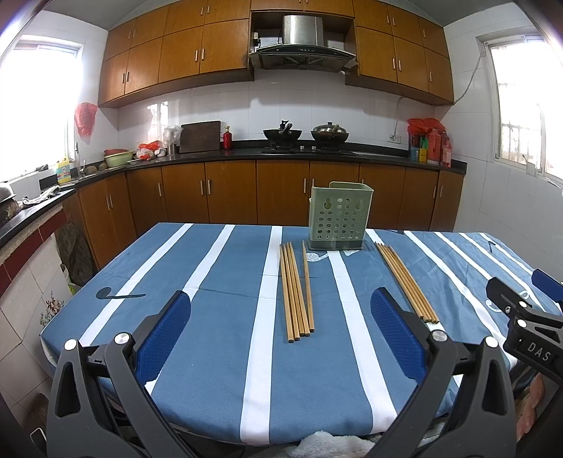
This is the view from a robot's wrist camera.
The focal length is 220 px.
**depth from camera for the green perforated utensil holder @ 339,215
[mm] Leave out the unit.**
439

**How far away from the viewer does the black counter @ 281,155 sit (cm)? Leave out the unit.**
142.4

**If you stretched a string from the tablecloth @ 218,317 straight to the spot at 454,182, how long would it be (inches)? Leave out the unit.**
83.7

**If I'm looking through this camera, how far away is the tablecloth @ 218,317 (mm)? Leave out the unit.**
282

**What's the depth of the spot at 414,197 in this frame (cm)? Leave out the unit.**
154.4

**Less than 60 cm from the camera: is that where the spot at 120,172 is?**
no

